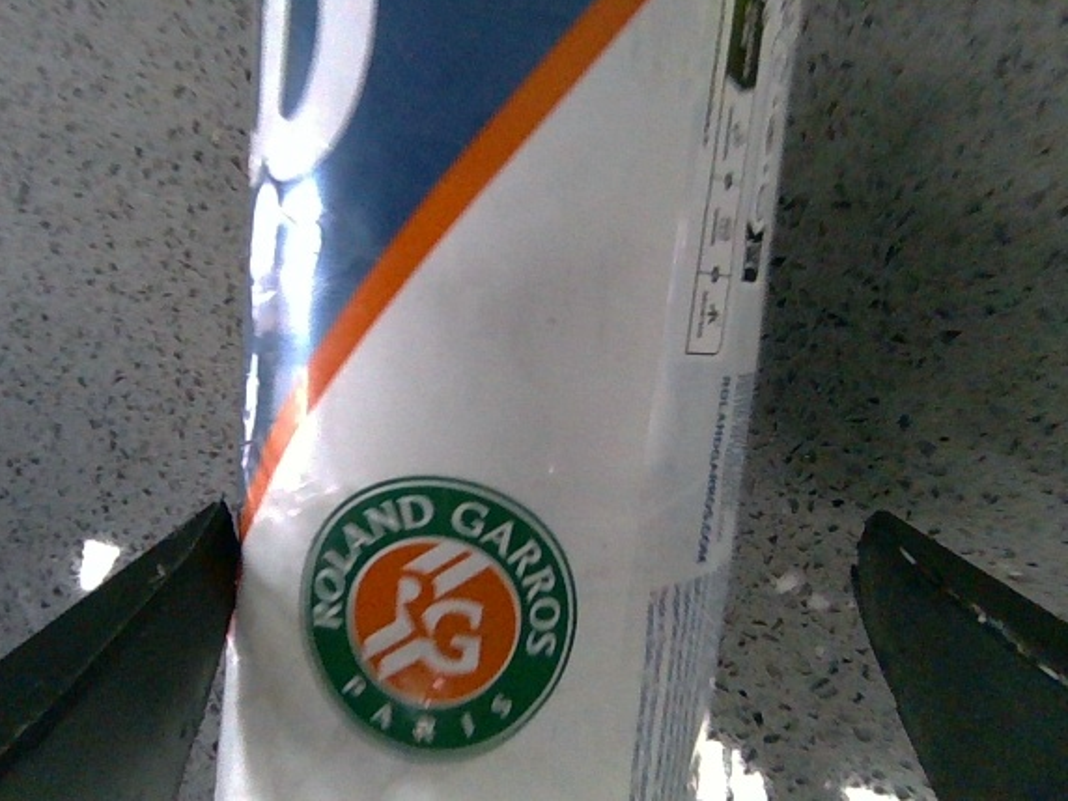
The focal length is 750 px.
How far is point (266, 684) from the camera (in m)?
0.09
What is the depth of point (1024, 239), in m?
0.12
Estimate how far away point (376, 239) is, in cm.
7.7
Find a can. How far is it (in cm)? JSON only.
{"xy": [508, 279], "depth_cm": 7.6}
